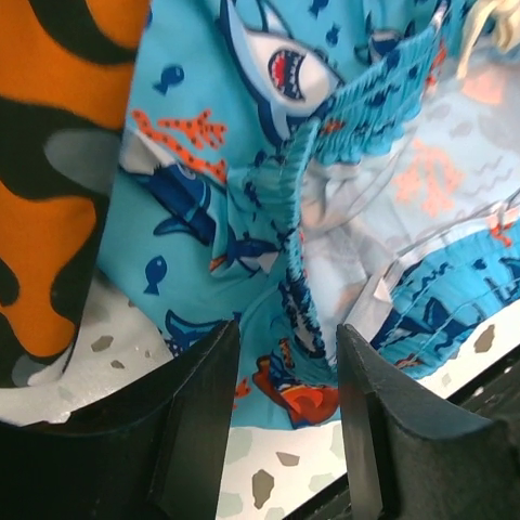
From the end effector fingertips to the white drawstring at (511, 33) it is 0.19 meters.
